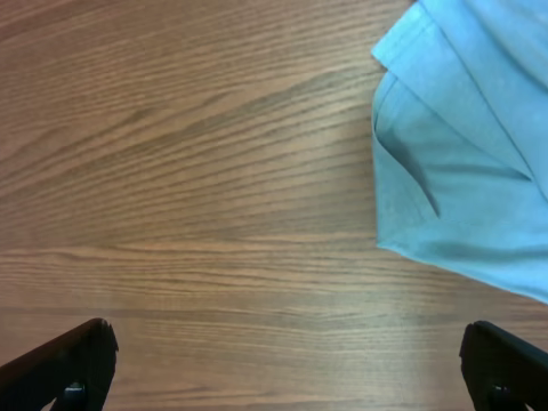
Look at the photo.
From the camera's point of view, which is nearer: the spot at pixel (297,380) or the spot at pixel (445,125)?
The spot at pixel (445,125).
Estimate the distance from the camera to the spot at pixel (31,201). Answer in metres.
0.388m.
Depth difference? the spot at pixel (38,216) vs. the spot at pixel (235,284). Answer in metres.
0.054m.
